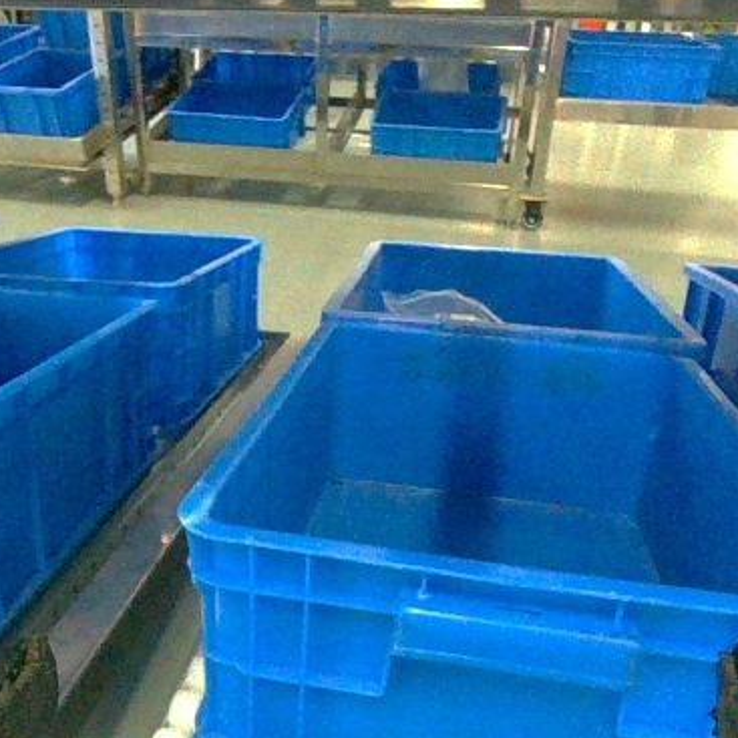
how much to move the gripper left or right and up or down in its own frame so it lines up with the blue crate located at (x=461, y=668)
61 mm to the right; 194 mm down
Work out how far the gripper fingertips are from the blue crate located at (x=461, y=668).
Approximately 290 mm
